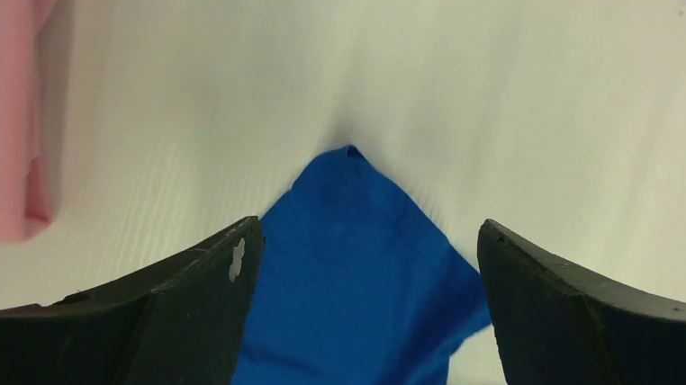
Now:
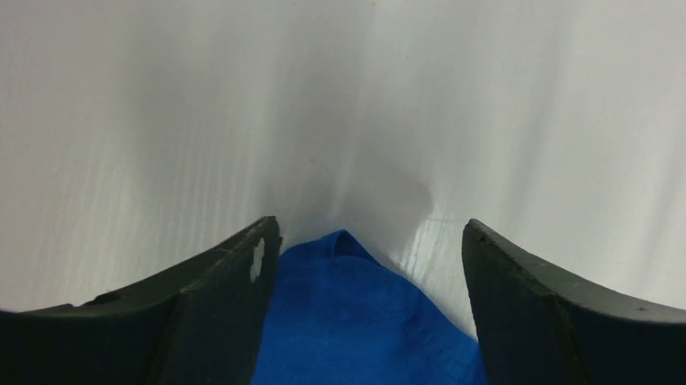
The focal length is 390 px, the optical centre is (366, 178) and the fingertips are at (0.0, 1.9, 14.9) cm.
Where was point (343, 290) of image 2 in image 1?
[351, 189]
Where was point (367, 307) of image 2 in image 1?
[368, 205]
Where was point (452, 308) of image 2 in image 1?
[429, 208]
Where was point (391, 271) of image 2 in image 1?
[385, 176]
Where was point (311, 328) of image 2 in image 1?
[327, 215]
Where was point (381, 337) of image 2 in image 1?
[379, 228]
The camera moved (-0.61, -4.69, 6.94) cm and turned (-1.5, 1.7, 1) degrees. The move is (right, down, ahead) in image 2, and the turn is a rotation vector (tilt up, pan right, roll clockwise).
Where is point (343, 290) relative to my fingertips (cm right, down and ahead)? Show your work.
Match in image 1: (351, 189)
Lens distortion: small
Corrected for the turn = (351, 189) rotated by (1.5, -1.7, -1) degrees = (340, 179)
Disparity in y = 179 - 290 = -111 px
Pixels from centre = 179 - 178 = 1 px
Depth = (focal length * move down - pixels from centre * move ahead) / disparity = (390 * (-4.69) - 1 * 6.94) / (-111) = (-1829.1 - 6.94) / (-111) = -1836.04 / (-111) = 16.5 cm
Right of the camera = (x - centre x) * depth / focal length = (343 - 366) * 16.5 / 390 = -1.0 cm
Down from the camera = (y - centre y) * depth / focal length = (290 - 178) * 16.5 / 390 = 4.7 cm
From the fingertips = (right, down, depth) - fingertips = (-1.0, 4.7, 16.5) - (0.0, 1.9, 14.9) = (-1.0, 2.8, 1.6) cm
Between the fingers? no
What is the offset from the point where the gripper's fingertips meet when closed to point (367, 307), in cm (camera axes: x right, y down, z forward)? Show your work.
Match in image 1: (368, 205)
Lens distortion: small
Corrected for the turn = (368, 205) rotated by (1.5, -1.7, -1) degrees = (357, 195)
Disparity in y = 195 - 307 = -112 px
Pixels from centre = 195 - 178 = 17 px
Depth = (focal length * move down - pixels from centre * move ahead) / disparity = (390 * (-4.69) - 17 * 6.94) / (-112) = (-1829.1 - 117.98) / (-112) = -1947.08 / (-112) = 17.4 cm
Right of the camera = (x - centre x) * depth / focal length = (367 - 366) * 17.4 / 390 = 0.0 cm
Down from the camera = (y - centre y) * depth / focal length = (307 - 178) * 17.4 / 390 = 5.8 cm
From the fingertips = (right, down, depth) - fingertips = (0.0, 5.8, 17.4) - (0.0, 1.9, 14.9) = (0.0, 3.9, 2.5) cm
Between the fingers? no
